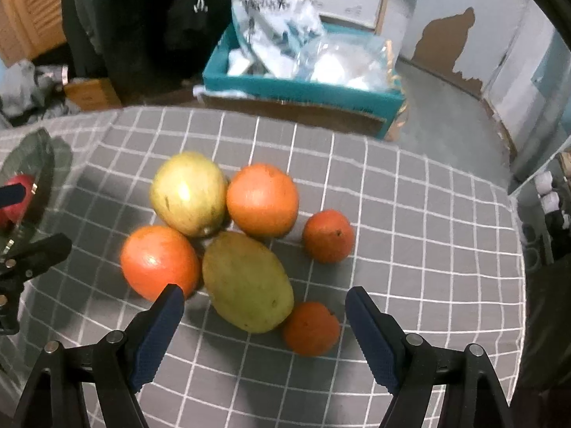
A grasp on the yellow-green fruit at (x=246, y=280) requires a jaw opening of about 75 millimetres.
